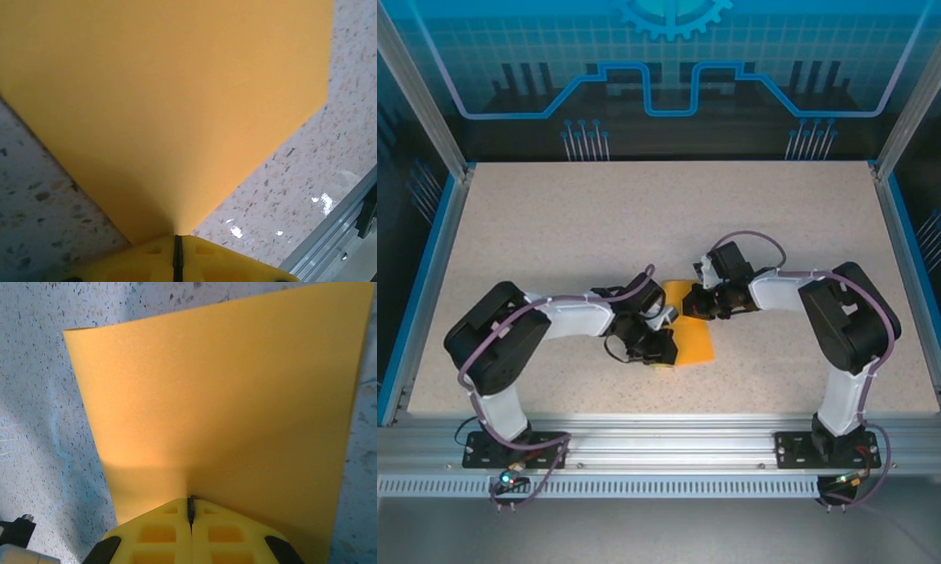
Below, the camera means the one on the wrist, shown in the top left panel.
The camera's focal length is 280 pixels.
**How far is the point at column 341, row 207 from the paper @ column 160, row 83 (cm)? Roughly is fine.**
Just about 22cm.

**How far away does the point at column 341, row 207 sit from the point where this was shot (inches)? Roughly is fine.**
The point at column 341, row 207 sits about 9in away.

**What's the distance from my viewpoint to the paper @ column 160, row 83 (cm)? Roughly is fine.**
I'd say 7cm.

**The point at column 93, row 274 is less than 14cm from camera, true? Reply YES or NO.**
YES

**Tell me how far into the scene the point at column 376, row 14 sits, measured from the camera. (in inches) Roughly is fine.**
Close to 5in.

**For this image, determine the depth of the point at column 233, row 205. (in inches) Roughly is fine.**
Around 4in.

